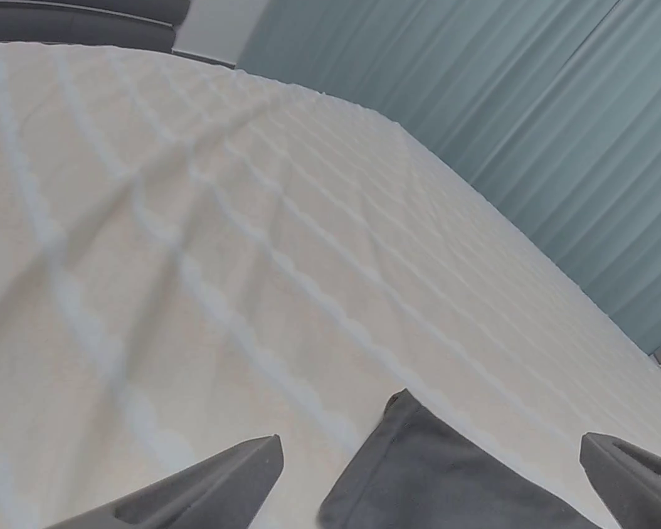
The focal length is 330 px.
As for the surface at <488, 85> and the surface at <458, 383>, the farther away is the surface at <488, 85>.
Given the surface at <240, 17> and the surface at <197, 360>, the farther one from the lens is the surface at <240, 17>.
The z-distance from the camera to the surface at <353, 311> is 27.3 cm.
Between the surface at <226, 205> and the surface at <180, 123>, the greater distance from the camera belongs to the surface at <180, 123>.
